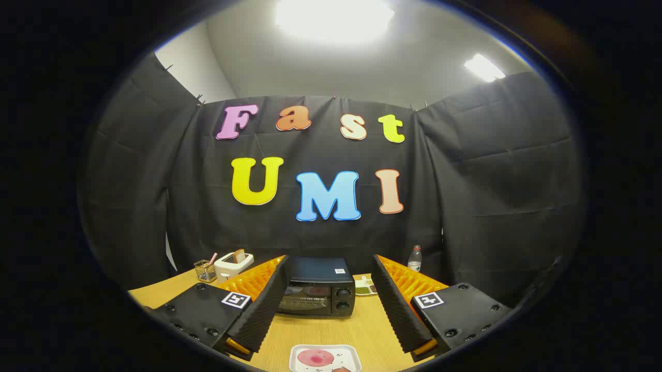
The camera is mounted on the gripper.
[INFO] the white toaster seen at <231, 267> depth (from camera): 45.3 cm
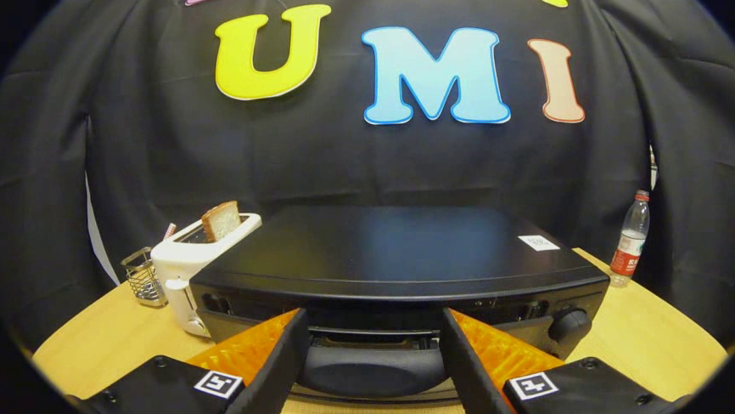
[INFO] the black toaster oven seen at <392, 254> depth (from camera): 21.2 cm
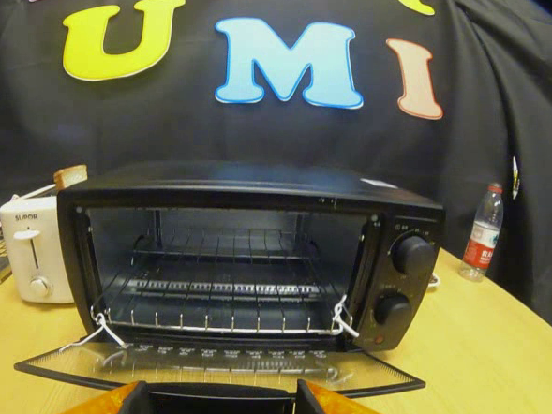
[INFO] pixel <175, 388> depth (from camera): 12.3 cm
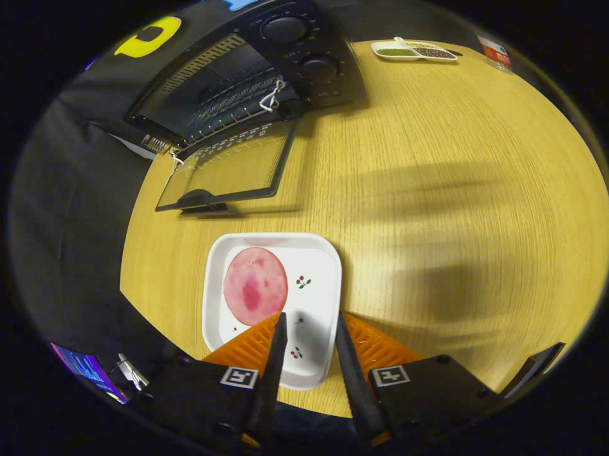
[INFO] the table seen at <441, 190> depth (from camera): 14.1 cm
